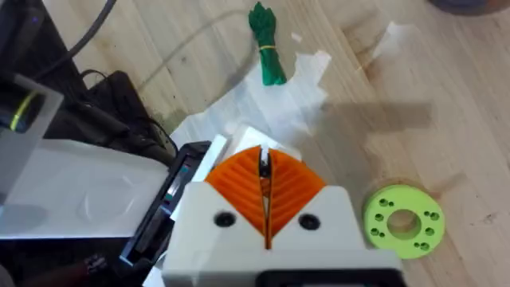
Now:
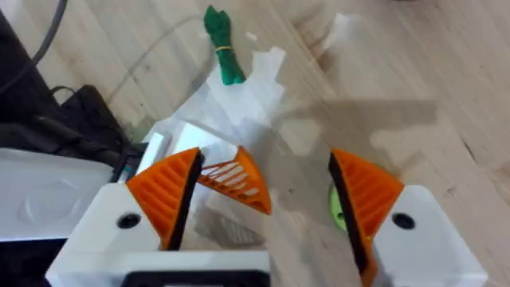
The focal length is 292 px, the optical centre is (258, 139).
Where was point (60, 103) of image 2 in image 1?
[88, 87]
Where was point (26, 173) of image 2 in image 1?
[87, 169]
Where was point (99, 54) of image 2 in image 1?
[133, 41]
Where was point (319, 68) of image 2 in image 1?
[364, 77]
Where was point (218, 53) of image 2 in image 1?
[262, 51]
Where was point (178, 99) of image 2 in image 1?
[213, 95]
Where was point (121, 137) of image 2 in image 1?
[150, 128]
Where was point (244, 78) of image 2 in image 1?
[285, 80]
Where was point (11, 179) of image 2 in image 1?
[72, 175]
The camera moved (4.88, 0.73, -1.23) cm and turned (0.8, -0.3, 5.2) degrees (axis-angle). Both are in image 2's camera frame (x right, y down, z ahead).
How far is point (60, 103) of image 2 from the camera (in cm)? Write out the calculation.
Match in image 1: (88, 87)
Lens distortion: small
Corrected for the turn = (88, 87) rotated by (-0.8, 0.3, -5.2) degrees = (87, 107)
Parallax in x = 87 - 60 = 27 px
Pixels from centre = 87 - 258 = -171 px
Depth = (focal length · move right - pixels from centre · move ahead) / parallax = (292 · 4.88 - (-171) · (-1.23)) / 27 = (1424.96 - 210.33) / 27 = 1214.63 / 27 = 45.0 cm
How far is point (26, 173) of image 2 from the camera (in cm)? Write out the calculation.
Match in image 1: (87, 169)
Lens distortion: small
Corrected for the turn = (87, 169) rotated by (-0.8, 0.3, -5.2) degrees = (92, 188)
Parallax in x = 92 - 26 = 66 px
Pixels from centre = 92 - 258 = -166 px
Depth = (focal length · move right - pixels from centre · move ahead) / parallax = (292 · 4.88 - (-166) · (-1.23)) / 66 = (1424.96 - 204.18) / 66 = 1220.78 / 66 = 18.5 cm
